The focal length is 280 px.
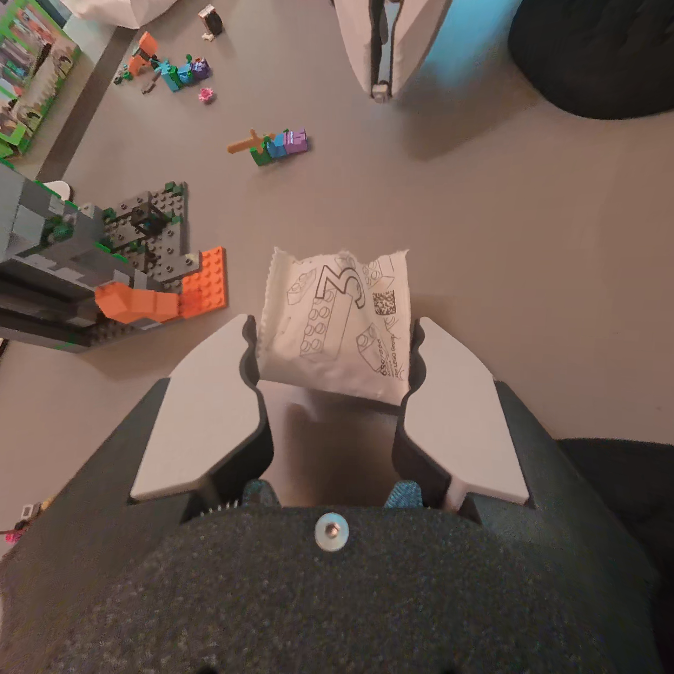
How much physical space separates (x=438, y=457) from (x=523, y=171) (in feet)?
0.58

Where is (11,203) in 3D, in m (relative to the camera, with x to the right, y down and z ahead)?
(-0.148, -0.061, 0.128)

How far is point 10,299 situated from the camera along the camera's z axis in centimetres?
16.5

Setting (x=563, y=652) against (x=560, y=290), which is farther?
(x=560, y=290)

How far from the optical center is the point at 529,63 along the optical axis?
0.568 feet

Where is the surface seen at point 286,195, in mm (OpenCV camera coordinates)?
(-36, -103, 205)

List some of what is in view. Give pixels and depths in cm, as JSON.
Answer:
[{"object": "crinkly white paper bag", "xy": [335, 324], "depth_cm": 11.0}]

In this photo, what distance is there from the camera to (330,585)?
43 millimetres

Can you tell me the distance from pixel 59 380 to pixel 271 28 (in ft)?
1.21

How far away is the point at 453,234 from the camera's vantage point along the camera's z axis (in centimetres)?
16.2

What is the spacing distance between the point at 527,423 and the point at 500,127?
188 millimetres

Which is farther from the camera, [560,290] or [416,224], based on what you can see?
[416,224]

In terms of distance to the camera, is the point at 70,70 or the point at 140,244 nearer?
the point at 140,244

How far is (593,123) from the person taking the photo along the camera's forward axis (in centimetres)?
15.9

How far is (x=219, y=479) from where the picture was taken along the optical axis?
0.06 metres

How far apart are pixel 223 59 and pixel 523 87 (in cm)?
28.1

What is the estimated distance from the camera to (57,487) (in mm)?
180

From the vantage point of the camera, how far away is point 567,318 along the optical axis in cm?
13.3
